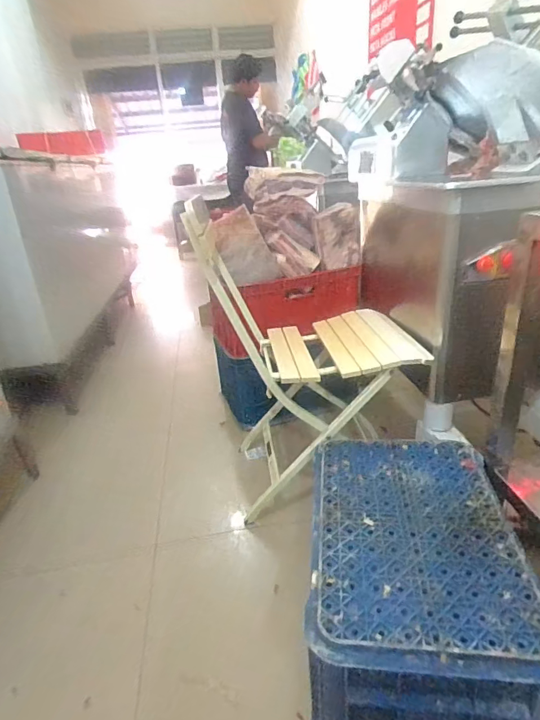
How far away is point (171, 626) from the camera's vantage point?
0.911 metres

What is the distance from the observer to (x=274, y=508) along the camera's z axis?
1209 millimetres

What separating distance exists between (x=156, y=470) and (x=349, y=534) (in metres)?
0.810

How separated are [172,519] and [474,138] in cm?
140.4

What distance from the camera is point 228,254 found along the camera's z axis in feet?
4.151

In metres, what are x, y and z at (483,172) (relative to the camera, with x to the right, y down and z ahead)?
(0.600, -0.526, 1.194)

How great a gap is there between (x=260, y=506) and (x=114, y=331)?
1.721 metres

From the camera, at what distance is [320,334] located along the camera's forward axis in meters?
1.281

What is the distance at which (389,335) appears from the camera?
3.790ft

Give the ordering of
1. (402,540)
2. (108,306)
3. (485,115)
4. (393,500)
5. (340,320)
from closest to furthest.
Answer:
(402,540) < (393,500) < (485,115) < (340,320) < (108,306)

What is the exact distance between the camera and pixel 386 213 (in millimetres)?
1450

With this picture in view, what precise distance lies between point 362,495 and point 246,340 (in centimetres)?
41.7

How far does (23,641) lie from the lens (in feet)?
3.159

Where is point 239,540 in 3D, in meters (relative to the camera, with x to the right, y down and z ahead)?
(-0.082, 0.479, 1.129)

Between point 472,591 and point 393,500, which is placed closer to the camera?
point 472,591

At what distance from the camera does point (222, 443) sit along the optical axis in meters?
1.763

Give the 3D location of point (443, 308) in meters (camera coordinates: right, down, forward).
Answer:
(0.431, -0.128, 1.057)

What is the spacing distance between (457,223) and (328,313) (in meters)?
0.615

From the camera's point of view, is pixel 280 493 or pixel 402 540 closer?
pixel 402 540

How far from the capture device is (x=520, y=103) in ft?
2.980

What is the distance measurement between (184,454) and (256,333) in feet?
2.136

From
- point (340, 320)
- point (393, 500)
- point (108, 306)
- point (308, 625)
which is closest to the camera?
point (308, 625)

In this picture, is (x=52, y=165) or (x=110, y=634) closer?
(x=110, y=634)
